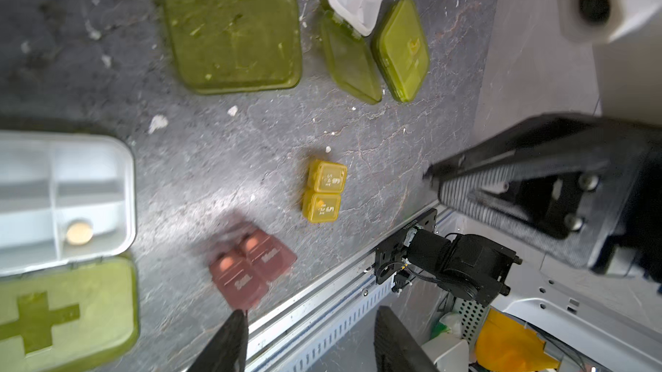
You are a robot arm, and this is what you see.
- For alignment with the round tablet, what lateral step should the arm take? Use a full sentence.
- The lateral shift required before the jaws line up with the round tablet is 12.8 cm to the left.
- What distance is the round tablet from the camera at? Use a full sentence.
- The round tablet appears at a camera distance of 13.5 cm.
